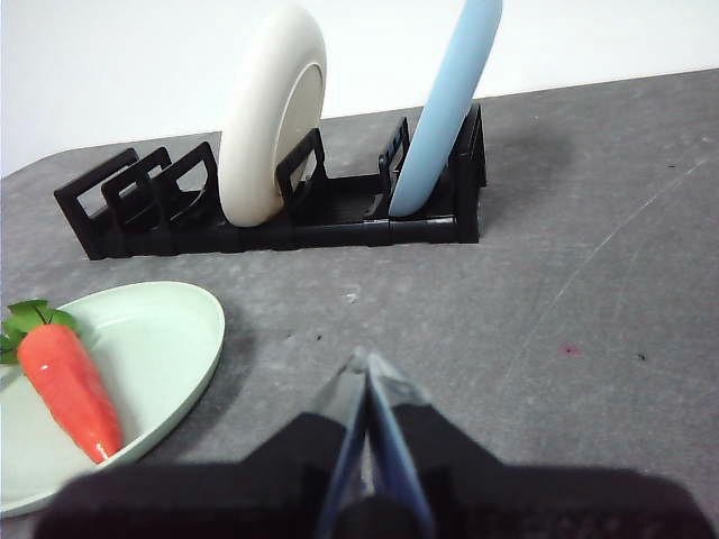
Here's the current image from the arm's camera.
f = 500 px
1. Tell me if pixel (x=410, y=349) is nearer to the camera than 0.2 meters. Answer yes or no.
no
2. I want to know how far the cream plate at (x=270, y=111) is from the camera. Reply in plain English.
The camera is separated from the cream plate at (x=270, y=111) by 0.377 meters.
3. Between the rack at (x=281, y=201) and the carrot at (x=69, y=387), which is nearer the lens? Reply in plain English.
Measured from the camera, the closer of the carrot at (x=69, y=387) and the rack at (x=281, y=201) is the carrot.
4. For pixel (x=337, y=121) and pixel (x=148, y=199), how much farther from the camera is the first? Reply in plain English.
Pixel (x=337, y=121) sits deeper in the scene than pixel (x=148, y=199), by 0.244 meters.
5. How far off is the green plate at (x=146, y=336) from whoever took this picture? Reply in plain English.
The depth of the green plate at (x=146, y=336) is 0.386 meters.
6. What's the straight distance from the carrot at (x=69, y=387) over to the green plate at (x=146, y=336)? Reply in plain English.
The straight-line distance between the carrot at (x=69, y=387) and the green plate at (x=146, y=336) is 0.085 meters.
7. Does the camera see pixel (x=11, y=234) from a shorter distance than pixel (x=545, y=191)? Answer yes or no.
no
